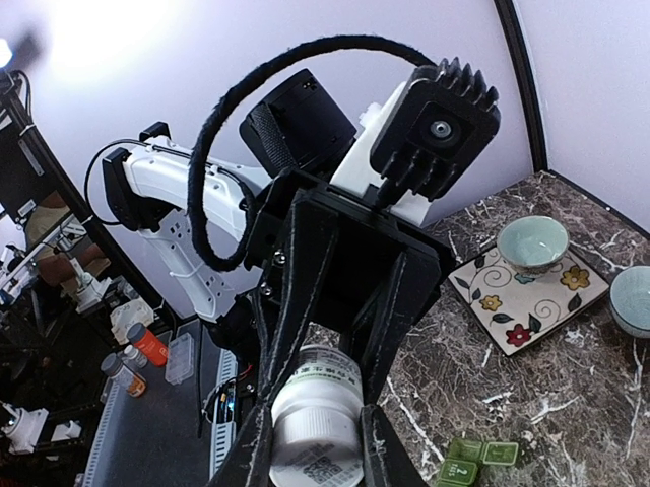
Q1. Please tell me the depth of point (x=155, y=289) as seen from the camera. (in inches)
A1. 31.6 inches

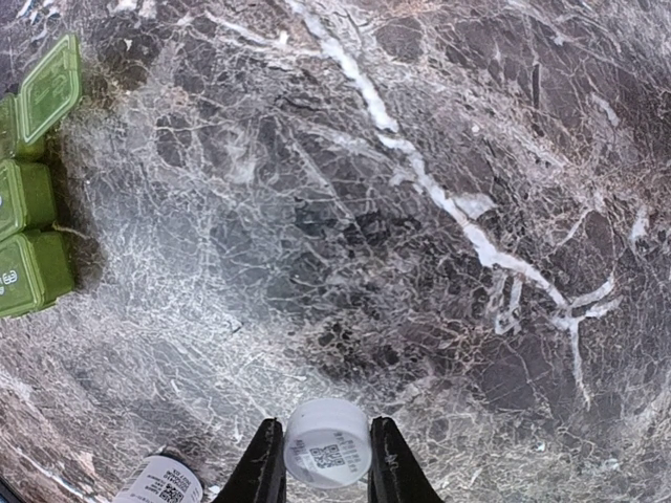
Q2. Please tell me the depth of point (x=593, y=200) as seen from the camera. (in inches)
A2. 4.1 inches

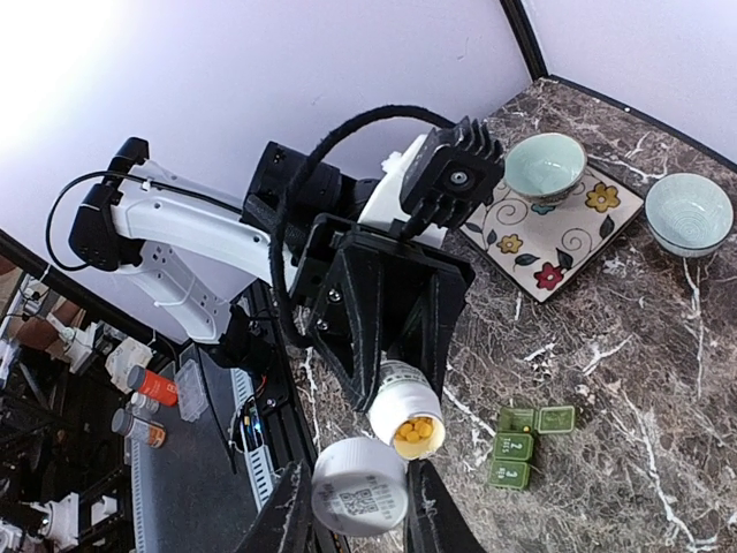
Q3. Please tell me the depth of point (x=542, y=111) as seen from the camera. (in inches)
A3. 24.3 inches

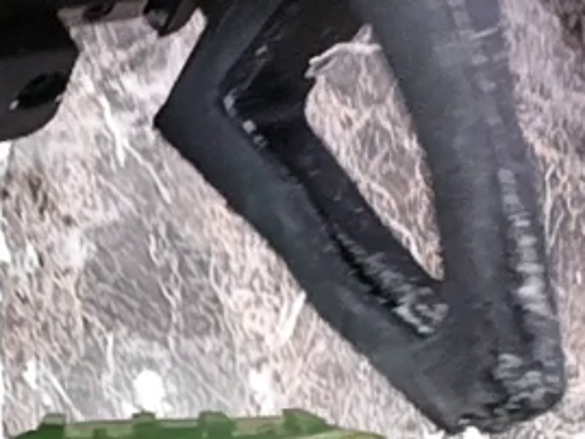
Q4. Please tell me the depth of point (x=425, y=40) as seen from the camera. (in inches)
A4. 3.3 inches

